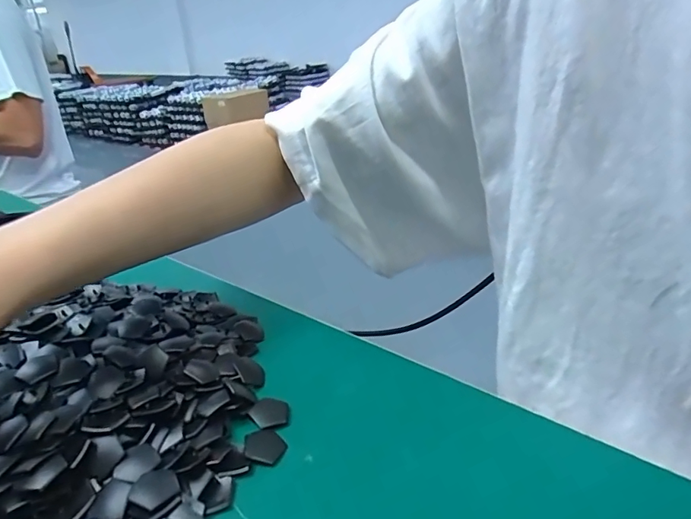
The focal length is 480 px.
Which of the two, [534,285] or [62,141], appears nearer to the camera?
[534,285]

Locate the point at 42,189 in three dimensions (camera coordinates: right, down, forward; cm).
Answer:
(-74.6, -17.3, 114.9)

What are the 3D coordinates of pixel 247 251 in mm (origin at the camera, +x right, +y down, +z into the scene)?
(-90, -7, 432)

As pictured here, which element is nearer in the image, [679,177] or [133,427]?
[679,177]

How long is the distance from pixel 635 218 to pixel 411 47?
13.9 centimetres

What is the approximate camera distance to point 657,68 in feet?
0.61

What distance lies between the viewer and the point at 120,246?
258 millimetres

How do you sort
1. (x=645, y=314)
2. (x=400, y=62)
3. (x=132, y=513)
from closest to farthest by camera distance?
(x=132, y=513) → (x=645, y=314) → (x=400, y=62)

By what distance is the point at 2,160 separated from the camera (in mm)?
1067

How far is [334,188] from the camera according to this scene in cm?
30.8

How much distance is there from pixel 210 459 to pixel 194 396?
0.04 m

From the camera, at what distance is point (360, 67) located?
0.29 meters

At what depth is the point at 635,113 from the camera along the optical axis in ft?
0.65

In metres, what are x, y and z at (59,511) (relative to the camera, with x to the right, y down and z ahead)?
(-0.112, 0.099, 0.183)

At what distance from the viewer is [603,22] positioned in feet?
0.63

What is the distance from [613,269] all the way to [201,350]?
8.38 inches

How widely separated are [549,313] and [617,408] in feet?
0.18

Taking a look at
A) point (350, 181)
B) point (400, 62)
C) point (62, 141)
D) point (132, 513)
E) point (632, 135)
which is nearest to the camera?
point (132, 513)

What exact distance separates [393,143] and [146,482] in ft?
0.70

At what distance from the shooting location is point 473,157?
268mm

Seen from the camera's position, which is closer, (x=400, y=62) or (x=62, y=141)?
(x=400, y=62)

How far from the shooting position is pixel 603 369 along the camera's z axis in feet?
0.77
